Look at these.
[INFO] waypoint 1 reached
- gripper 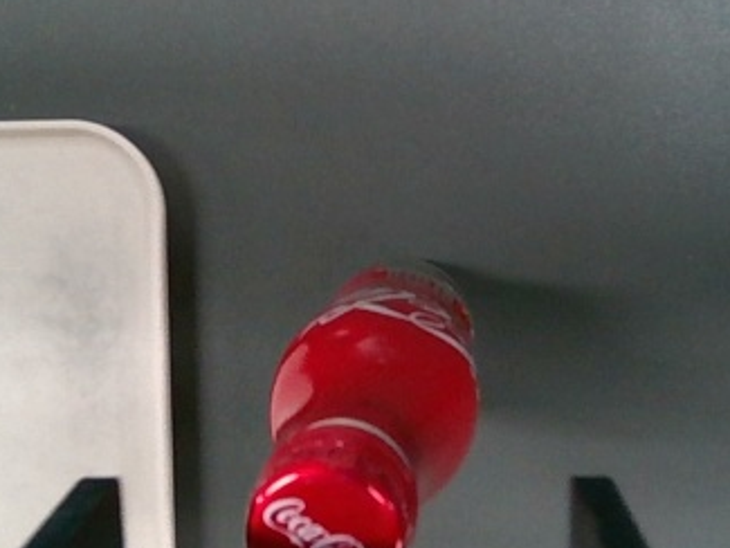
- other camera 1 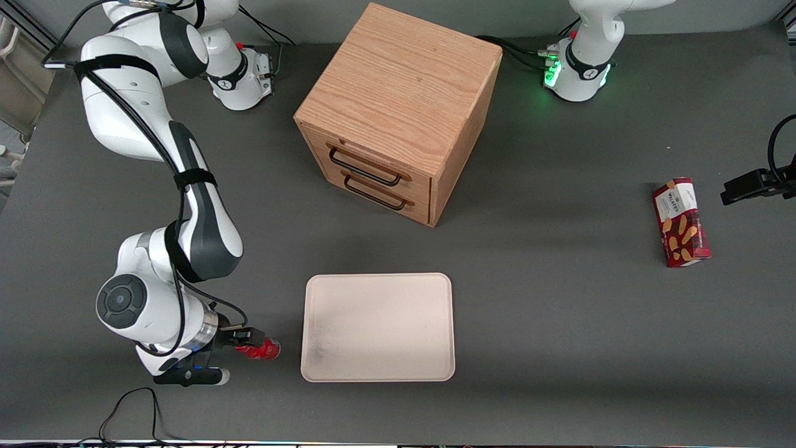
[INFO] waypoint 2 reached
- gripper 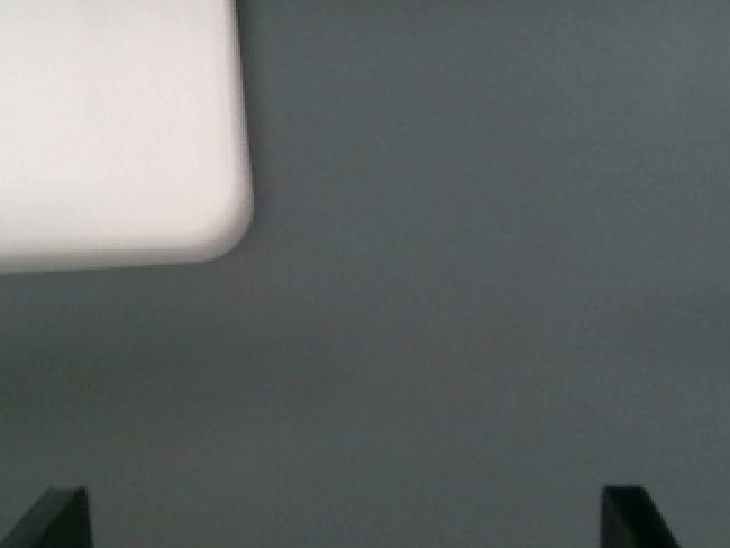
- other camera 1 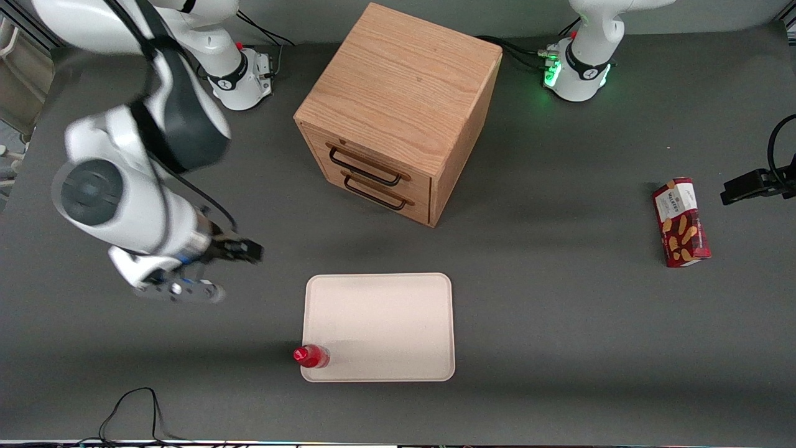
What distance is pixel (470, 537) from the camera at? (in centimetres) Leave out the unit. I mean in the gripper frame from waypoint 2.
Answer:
52.8
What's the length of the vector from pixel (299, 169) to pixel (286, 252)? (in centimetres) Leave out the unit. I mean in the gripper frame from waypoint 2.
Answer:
4.7
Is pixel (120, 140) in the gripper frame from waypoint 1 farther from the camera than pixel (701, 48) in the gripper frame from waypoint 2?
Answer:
no
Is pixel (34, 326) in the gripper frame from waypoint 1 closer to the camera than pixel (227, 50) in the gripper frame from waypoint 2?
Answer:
yes
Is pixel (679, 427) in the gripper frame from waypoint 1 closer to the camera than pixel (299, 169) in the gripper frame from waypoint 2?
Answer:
yes
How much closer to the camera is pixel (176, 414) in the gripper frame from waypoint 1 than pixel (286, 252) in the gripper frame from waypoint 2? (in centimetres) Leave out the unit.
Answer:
14.7
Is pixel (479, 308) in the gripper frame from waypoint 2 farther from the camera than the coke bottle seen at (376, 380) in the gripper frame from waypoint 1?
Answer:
yes
